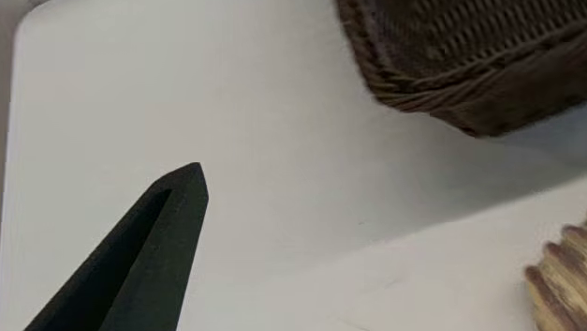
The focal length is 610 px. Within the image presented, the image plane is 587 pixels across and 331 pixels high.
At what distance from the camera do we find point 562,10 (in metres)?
0.373

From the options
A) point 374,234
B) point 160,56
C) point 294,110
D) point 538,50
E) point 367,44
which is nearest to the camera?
point 538,50

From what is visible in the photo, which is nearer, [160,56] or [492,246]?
[492,246]

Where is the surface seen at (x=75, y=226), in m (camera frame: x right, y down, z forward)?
(-0.152, 0.044, 0.457)

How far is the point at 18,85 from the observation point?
21.74 inches

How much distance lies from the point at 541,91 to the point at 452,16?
116 mm

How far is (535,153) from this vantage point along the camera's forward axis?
0.348m

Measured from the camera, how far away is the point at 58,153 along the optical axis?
0.497 m

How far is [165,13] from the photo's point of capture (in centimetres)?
52.7

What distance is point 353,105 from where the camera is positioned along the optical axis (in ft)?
1.358

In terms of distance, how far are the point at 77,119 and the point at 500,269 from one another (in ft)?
1.139

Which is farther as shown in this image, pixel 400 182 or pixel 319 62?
pixel 319 62

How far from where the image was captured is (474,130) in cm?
35.0

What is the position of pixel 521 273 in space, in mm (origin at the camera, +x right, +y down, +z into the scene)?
(127, 60, 318)

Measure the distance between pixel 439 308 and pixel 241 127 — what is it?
0.195 meters

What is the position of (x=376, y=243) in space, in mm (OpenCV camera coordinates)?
(51, 47, 361)

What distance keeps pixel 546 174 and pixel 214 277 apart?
0.215m

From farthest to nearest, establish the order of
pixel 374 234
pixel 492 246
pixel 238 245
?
1. pixel 238 245
2. pixel 374 234
3. pixel 492 246

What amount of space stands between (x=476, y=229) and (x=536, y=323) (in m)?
0.071

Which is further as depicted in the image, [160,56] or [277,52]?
[160,56]

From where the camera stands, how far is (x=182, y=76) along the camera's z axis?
0.487 metres

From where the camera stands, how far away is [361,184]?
1.257 ft
